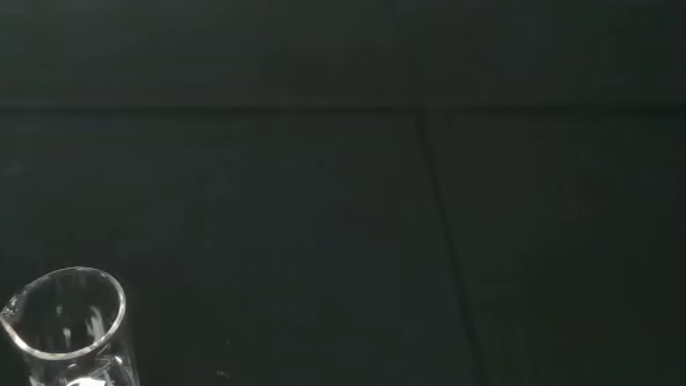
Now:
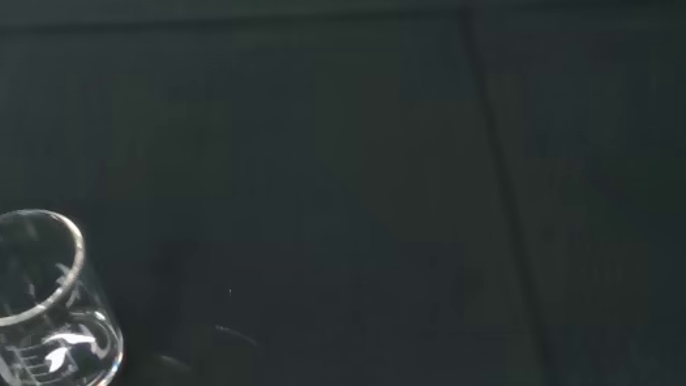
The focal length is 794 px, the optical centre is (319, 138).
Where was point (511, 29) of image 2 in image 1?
[455, 128]
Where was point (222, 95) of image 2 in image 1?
[214, 175]
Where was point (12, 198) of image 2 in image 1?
[33, 259]
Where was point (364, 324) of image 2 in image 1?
[340, 370]
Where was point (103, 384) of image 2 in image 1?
out of view
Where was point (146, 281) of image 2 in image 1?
[155, 332]
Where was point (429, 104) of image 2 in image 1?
[389, 189]
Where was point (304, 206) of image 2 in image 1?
[287, 272]
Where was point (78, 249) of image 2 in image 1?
[121, 301]
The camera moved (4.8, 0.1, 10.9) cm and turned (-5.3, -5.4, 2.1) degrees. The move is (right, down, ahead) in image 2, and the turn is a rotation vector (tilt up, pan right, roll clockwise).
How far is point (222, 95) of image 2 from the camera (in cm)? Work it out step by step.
Match in image 1: (214, 175)
Lens distortion: small
Without the rotation = (214, 175) rotated by (5.3, 5.4, -2.1) degrees = (290, 104)
Parallax in x = 290 - 222 = 68 px
Pixels from centre = 290 - 319 = -29 px
Depth = (focal length × move right - pixels from centre × move ahead) / parallax = (794 × 4.8 - (-29) × 10.9) / 68 = (3811.2 - (-316.1)) / 68 = 4127.3 / 68 = 60.7 cm
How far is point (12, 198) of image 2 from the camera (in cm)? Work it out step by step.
Match in image 1: (33, 259)
Lens distortion: small
Without the rotation = (33, 259) rotated by (5.3, 5.4, -2.1) degrees = (121, 191)
Parallax in x = 121 - 12 = 109 px
Pixels from centre = 121 - 319 = -198 px
Depth = (focal length × move right - pixels from centre × move ahead) / parallax = (794 × 4.8 - (-198) × 10.9) / 109 = (3811.2 - (-2158.2)) / 109 = 5969.4 / 109 = 54.8 cm
